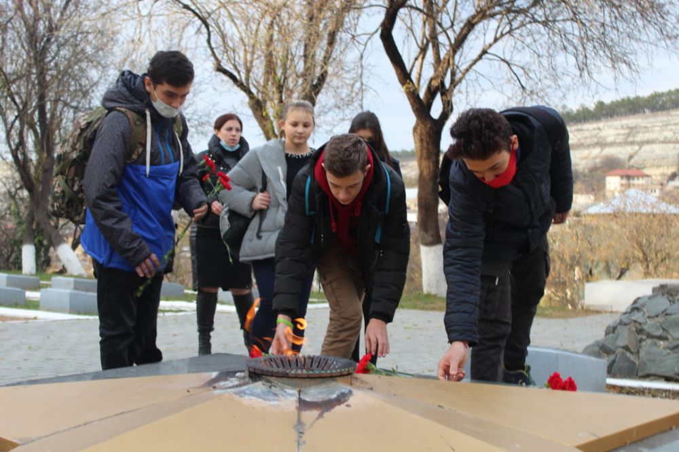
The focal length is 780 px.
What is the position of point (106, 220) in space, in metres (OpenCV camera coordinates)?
(-1.09, -0.03, 3.66)

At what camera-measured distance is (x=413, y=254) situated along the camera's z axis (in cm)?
2692

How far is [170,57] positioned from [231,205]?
47.4 inches

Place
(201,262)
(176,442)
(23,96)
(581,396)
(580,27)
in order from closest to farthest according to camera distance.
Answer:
(176,442) < (581,396) < (201,262) < (580,27) < (23,96)

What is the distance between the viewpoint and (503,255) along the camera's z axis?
3.62 metres

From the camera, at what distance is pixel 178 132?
167 inches

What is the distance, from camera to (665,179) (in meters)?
32.1

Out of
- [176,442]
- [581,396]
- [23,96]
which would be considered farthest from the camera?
[23,96]

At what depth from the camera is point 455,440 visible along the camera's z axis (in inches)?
76.5

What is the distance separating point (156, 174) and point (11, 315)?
7.87 meters

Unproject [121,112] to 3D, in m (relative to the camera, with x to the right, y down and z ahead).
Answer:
(-1.06, -0.55, 3.83)

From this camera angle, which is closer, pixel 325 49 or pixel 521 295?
pixel 521 295

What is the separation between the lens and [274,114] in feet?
56.8

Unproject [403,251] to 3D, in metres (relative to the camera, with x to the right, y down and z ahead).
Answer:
(0.30, 0.12, 3.69)

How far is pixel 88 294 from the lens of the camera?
460 inches

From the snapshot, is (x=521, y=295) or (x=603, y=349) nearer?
(x=521, y=295)

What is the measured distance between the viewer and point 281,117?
193 inches

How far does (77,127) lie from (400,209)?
1.66m

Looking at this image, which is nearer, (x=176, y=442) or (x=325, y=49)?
(x=176, y=442)

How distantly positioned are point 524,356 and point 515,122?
52.0 inches

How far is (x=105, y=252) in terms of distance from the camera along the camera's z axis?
3785 mm

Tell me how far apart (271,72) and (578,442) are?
51.3 feet

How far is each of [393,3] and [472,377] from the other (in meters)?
11.4
